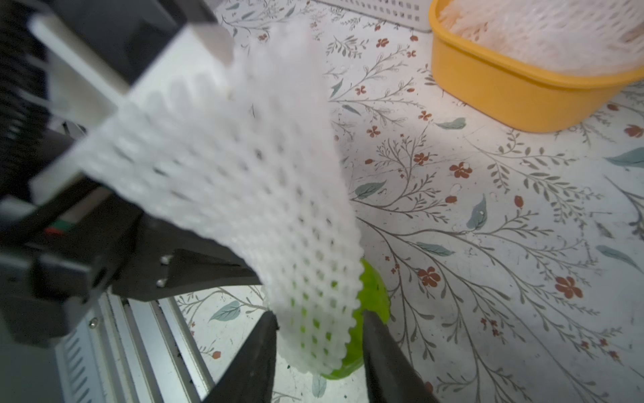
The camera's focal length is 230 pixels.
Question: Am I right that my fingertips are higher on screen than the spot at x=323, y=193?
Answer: no

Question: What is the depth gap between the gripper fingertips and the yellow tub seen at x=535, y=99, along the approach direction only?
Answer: 12.3 centimeters

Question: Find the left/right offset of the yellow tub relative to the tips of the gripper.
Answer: right by 16.4 centimeters

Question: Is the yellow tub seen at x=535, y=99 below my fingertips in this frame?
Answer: no

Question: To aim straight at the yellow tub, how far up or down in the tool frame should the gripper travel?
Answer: up by 7.3 centimeters

